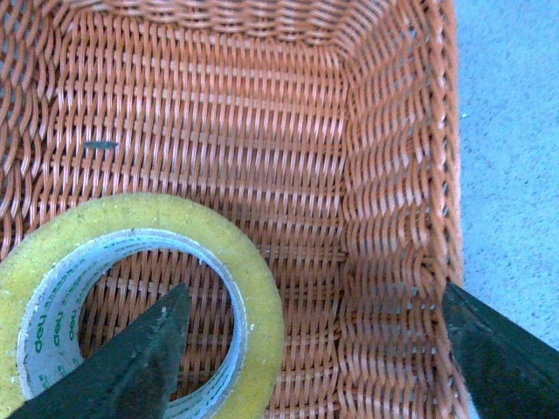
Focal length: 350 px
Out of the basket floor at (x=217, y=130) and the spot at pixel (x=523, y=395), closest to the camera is the spot at pixel (x=523, y=395).
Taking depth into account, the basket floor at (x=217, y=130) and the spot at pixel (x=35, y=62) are 3.9 inches apart.
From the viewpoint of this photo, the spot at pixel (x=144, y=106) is 7.6 inches away.
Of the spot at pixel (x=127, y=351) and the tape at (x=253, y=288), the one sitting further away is the tape at (x=253, y=288).
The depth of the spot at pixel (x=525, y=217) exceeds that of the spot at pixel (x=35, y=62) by 2.4 inches.
